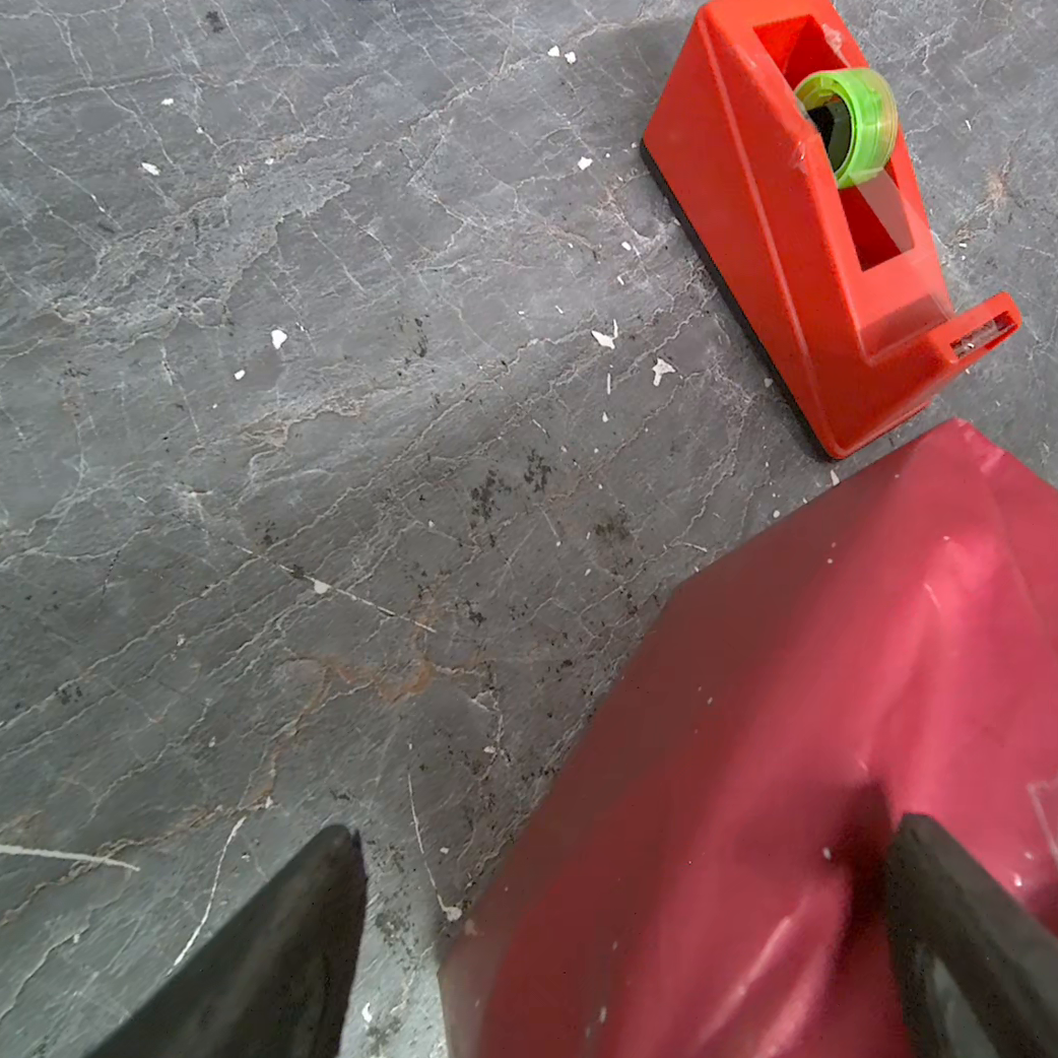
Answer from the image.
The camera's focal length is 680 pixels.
Give me the range from the camera to the tape dispenser seen at <771, 219>.
A. 2.7 in
B. 9.7 in
C. 18.4 in
D. 5.1 in
B
How long is it, the tape dispenser seen at <771, 219>?
A. 5.9 in
B. 3.1 in
A
